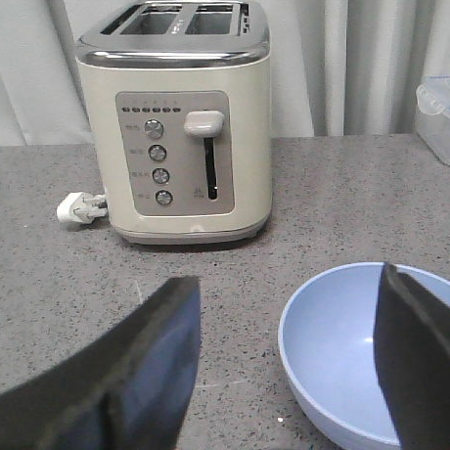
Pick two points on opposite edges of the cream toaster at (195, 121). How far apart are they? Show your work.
Real size ≈ 13.9 cm
Edge pixels: (91, 123), (269, 120)
Size in the image = √((269 - 91)² + (123 - 120)²) = 178 px
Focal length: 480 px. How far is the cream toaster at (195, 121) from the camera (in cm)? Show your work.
Depth = focal length · real size / size in the image = 480 · 13.9 / 178 = 37.5 cm
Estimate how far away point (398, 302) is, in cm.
10.2
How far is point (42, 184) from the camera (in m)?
0.548
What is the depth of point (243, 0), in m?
0.549
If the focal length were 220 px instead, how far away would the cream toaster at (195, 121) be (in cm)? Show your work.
Depth = focal length · real size / size in the image = 220 · 13.9 / 178 = 17.2 cm
